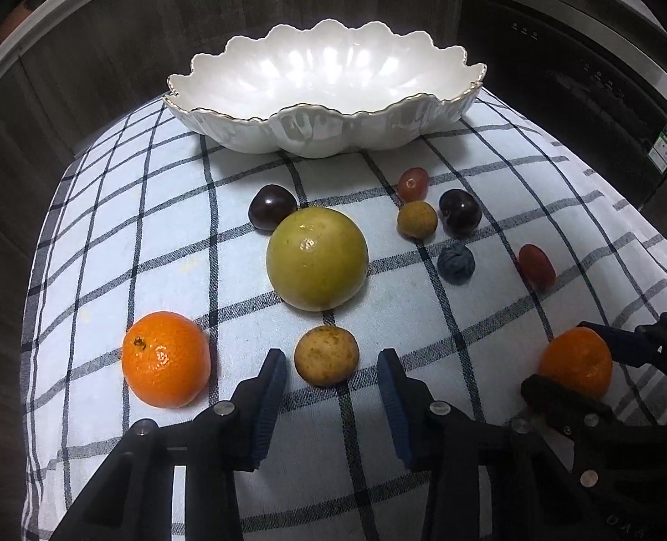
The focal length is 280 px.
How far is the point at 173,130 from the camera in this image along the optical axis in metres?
0.24

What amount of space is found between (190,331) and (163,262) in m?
0.07

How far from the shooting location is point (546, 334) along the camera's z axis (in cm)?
12.5

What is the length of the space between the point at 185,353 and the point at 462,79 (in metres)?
0.29

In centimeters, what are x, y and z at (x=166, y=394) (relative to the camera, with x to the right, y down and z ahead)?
(-7.1, 5.2, 9.5)

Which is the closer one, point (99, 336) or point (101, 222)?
point (99, 336)

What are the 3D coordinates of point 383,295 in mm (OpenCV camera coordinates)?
(26, 13, 143)

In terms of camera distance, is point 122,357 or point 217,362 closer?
point 122,357

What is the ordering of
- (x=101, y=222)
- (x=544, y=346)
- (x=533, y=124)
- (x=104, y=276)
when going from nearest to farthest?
(x=544, y=346), (x=104, y=276), (x=101, y=222), (x=533, y=124)

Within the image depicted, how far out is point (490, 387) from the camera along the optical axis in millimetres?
114

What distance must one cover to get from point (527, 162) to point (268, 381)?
10.61 inches

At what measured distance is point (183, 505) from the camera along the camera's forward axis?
0.09 m

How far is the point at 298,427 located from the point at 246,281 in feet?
0.27

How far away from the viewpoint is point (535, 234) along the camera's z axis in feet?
0.53

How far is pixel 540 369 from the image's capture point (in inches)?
4.29

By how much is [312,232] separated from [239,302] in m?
0.06

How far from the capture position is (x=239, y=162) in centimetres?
20.4

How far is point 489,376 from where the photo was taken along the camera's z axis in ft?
0.39

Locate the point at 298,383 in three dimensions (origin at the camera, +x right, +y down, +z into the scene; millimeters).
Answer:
(-16, 52, 120)

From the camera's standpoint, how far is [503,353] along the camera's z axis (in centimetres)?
12.3

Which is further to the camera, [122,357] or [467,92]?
[467,92]

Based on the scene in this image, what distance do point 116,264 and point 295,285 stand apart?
0.480 ft

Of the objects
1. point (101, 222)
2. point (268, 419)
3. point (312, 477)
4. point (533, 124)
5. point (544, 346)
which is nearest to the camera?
point (268, 419)
